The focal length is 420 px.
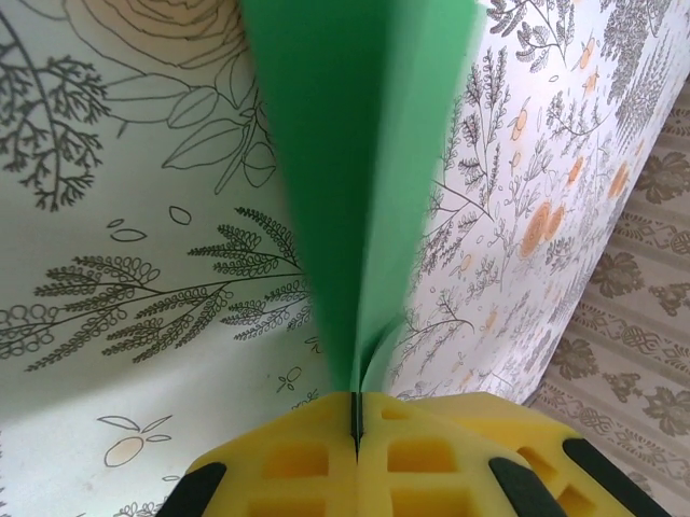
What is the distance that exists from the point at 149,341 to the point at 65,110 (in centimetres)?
4.9

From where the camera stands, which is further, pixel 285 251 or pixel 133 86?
pixel 285 251

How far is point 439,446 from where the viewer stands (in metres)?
0.069

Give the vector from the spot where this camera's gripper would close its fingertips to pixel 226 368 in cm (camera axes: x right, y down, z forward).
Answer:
(-3.4, -0.5, 1.7)

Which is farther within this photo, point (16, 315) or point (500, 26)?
point (500, 26)

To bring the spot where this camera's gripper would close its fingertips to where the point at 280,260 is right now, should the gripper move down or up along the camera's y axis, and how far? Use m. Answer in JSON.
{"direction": "up", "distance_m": 0.034}

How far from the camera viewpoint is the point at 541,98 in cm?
19.4

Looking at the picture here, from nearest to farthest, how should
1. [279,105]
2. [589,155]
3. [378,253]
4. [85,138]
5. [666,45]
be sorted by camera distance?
1. [85,138]
2. [279,105]
3. [378,253]
4. [589,155]
5. [666,45]

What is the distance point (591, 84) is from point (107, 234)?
0.863 ft

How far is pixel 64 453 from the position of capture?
8.6 centimetres

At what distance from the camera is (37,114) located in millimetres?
60

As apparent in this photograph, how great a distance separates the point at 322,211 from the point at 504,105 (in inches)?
4.02

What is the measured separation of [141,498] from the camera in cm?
10.7

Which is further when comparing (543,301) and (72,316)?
(543,301)

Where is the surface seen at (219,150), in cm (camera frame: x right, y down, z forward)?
(-2.6, -2.2, 8.4)

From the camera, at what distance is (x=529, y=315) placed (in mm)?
368

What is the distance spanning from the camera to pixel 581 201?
34.2cm

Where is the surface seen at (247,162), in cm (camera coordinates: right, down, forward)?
(-2.2, -2.1, 9.0)

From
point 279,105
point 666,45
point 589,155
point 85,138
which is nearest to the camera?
point 85,138

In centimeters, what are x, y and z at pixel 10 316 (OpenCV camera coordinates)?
(-5.5, 0.9, 6.8)

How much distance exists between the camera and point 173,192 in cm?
8.0

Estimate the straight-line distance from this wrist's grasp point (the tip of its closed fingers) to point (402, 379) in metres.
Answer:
0.118

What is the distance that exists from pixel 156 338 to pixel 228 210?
32 mm

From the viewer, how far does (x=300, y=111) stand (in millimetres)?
95

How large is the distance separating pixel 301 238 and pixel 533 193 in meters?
0.177

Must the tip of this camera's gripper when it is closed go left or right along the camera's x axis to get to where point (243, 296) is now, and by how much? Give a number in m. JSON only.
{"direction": "left", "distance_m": 0.028}

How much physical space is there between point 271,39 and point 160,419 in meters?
0.089
